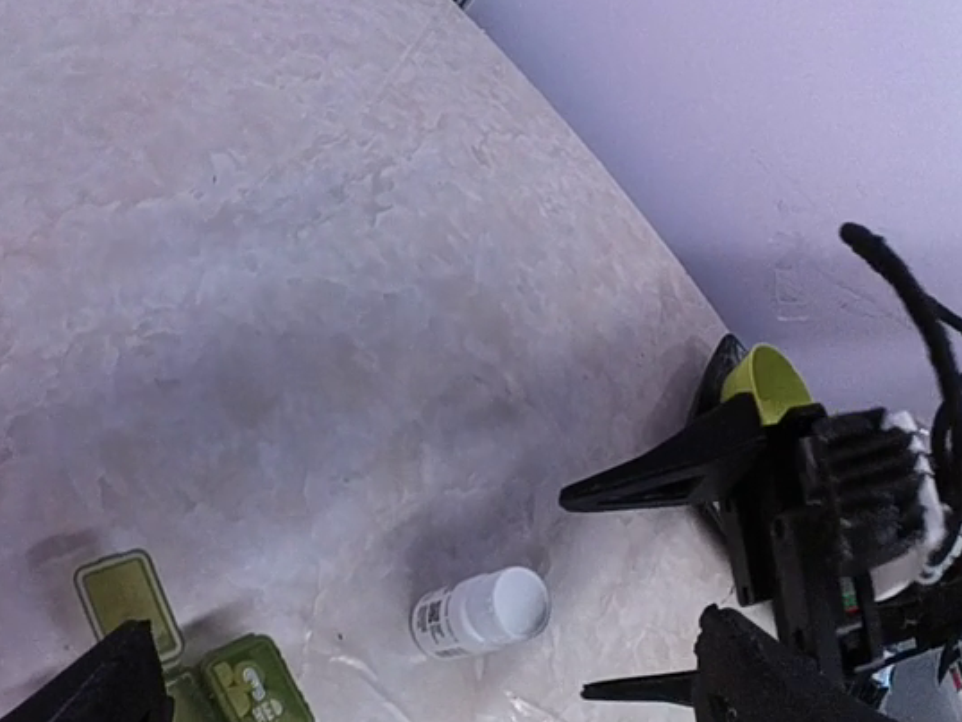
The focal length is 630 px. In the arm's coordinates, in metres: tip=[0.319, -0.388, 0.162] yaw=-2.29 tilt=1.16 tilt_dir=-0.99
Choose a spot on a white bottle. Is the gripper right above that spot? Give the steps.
White bottle: at (484, 613)
Spot straight below the gripper: (231, 694)
Error right in the picture ≈ 0.087 m
Error up in the picture ≈ 0.035 m
Picture right, in the arm's axes = (cos(yaw), sin(yaw)) = (cos(-2.29), sin(-2.29)) = (-0.659, -0.752)
Picture up, in the arm's axes = (-sin(yaw), cos(yaw)) = (0.752, -0.659)
Move = error right × picture right + error up × picture up = 0.087 × (-0.659, -0.752) + 0.035 × (0.752, -0.659) = (-0.031, -0.088) m
Target = tip + move = (0.319, -0.388) + (-0.031, -0.088) = (0.288, -0.476) m
Length of the move = √((-0.031)² + (-0.088)²) = 0.093 m
Lined up (within 0.02 m)? 0.093 ≥ 0.02, so no
